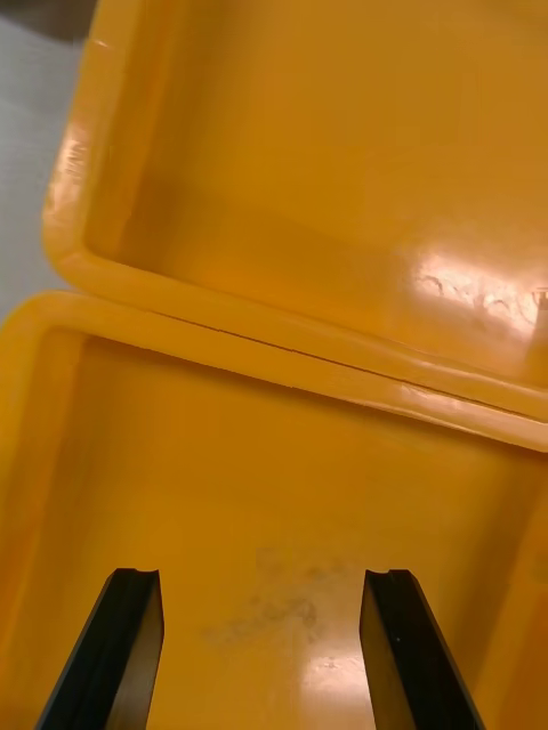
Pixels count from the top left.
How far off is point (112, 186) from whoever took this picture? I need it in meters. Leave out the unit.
0.212

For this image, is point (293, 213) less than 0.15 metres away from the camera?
no

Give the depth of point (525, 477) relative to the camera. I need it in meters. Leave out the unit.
0.293

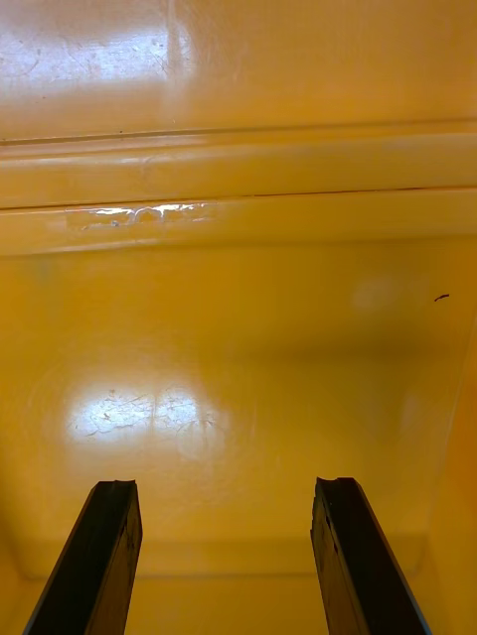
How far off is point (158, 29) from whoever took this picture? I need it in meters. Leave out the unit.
0.156

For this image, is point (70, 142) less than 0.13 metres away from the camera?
no

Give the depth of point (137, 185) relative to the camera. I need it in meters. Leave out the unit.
0.119

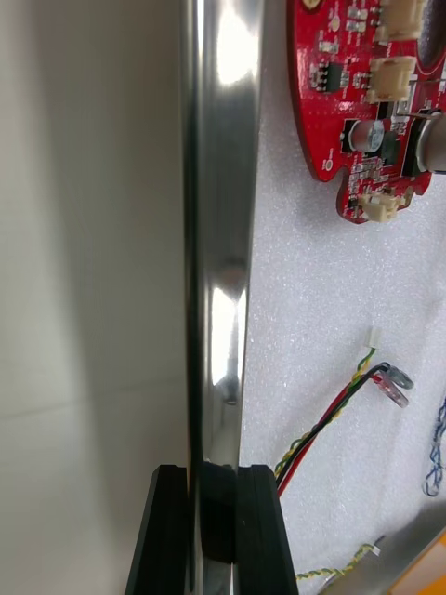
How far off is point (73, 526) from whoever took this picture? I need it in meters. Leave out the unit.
0.146

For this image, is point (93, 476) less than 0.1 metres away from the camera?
no

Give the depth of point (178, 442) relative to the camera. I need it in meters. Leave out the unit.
0.154

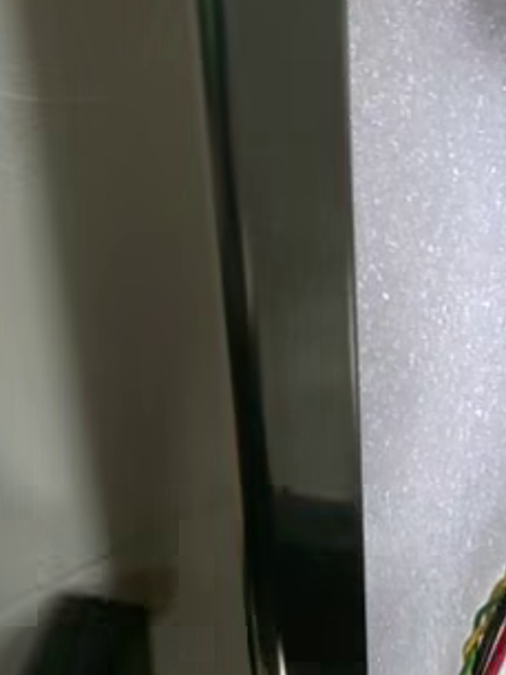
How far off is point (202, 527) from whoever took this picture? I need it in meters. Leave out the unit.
0.122

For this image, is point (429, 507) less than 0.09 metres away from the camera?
no

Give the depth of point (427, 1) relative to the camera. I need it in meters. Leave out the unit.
0.111

